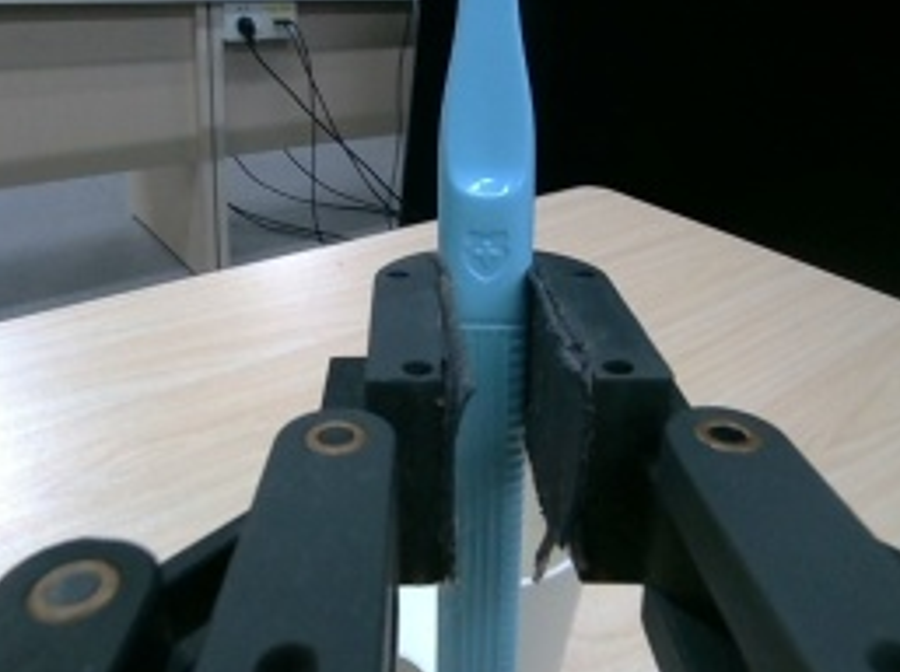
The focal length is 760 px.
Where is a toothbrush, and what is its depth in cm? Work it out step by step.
Location: (485, 218)
Opposite edges: (442, 262), (530, 262)
Apparent span = 530 - 442 = 88 px
Physical span ≈ 1.1 cm
Distance = focal length · physical span / apparent span = 760 · 1.1 / 88 = 9.5 cm
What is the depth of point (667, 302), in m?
0.542
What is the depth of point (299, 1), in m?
1.701
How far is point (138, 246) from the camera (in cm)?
209.5
